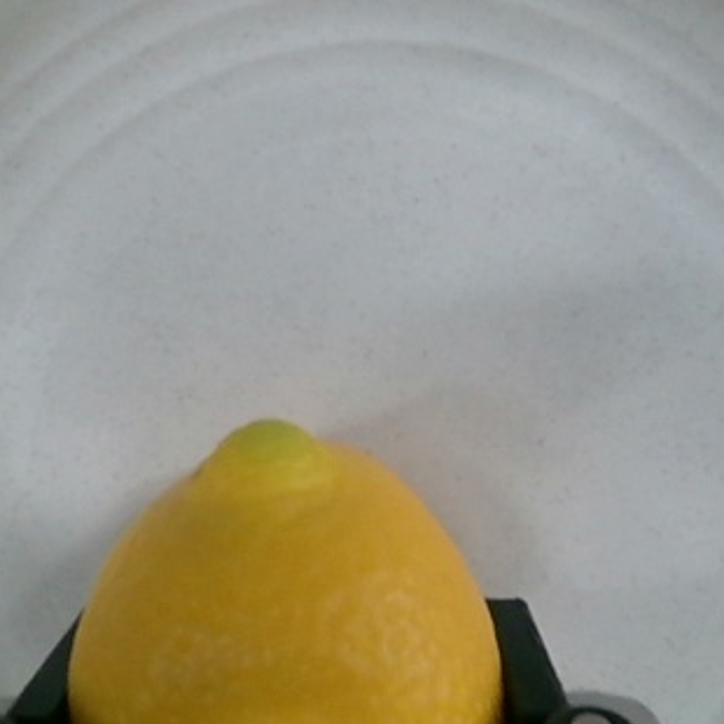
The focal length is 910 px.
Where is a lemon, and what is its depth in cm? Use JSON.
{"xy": [283, 664], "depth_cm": 10.9}
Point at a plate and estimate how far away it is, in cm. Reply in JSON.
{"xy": [461, 134], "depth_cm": 16.4}
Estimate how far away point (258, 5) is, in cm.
15.6
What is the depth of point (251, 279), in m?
0.166
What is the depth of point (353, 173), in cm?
16.5
